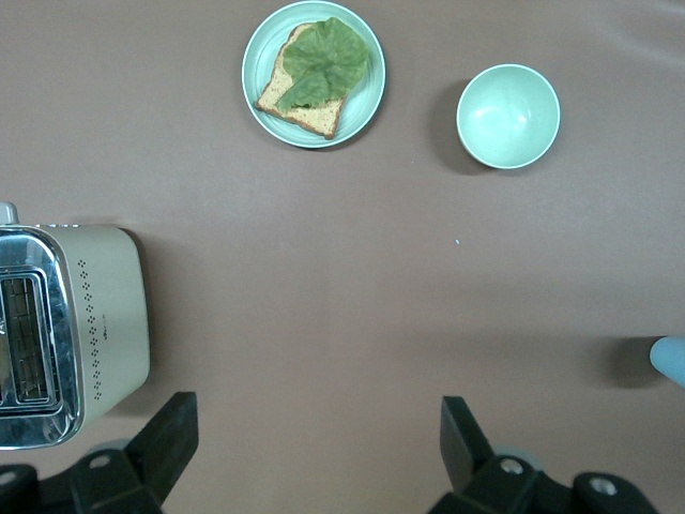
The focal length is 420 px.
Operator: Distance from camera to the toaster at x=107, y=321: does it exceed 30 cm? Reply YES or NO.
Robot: YES
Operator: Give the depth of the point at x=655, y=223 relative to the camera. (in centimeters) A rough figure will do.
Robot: 60 cm
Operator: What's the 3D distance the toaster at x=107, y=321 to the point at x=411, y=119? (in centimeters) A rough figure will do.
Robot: 49 cm
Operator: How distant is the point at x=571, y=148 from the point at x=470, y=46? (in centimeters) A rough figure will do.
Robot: 21 cm
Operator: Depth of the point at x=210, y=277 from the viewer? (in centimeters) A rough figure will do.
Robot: 62 cm
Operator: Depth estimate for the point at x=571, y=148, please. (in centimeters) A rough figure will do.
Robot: 59 cm
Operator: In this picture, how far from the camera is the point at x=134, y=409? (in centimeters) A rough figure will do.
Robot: 64 cm
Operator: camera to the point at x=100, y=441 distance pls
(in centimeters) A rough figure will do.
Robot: 65 cm
